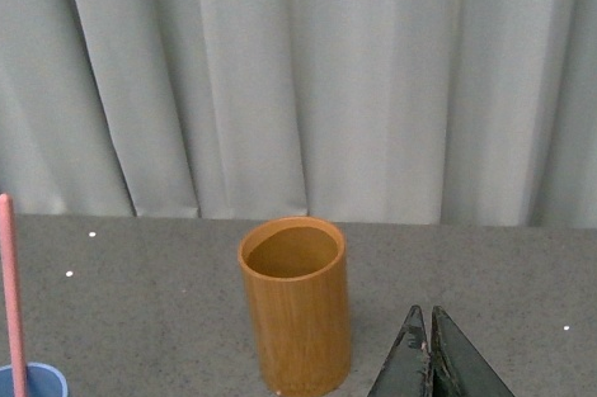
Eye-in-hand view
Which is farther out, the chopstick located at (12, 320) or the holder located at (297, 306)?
holder
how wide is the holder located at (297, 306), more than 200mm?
no
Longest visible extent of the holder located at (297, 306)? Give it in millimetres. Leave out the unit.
150
